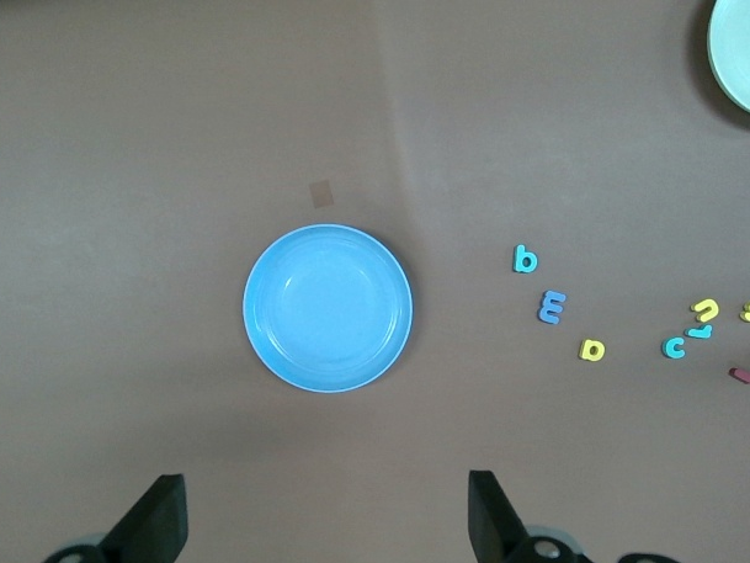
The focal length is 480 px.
Query: Does the hand's line of travel pass the blue plate at (326, 295) at a distance of 3 cm or less? Yes or no?
Result: no
Query: What's the along-axis gap between the gripper tips and the blue plate at (326, 295), in cm?
Result: 41.4 cm
